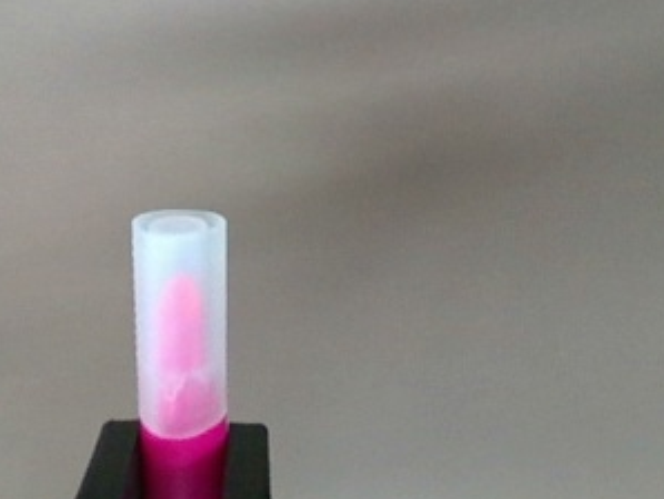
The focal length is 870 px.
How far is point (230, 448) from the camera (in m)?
0.149
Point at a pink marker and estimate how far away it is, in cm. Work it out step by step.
Pixel: (177, 248)
Opposite edges: (143, 442), (226, 442)
Size in pixels = 226 - 143 = 83 px
Physical size ≈ 1.4 cm
Depth = focal length * physical size / size in pixels = 870 * 1.4 / 83 = 14.7 cm
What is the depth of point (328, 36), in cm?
38.5
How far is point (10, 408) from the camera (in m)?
0.460
